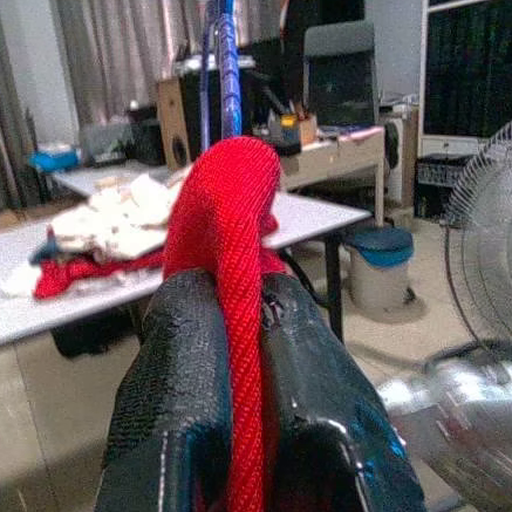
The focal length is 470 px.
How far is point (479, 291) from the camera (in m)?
0.83
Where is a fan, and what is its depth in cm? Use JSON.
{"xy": [503, 245], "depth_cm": 76.1}
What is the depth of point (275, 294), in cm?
7.5
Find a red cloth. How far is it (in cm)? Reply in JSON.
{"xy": [222, 219], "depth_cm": 7.9}
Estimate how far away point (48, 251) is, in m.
0.99
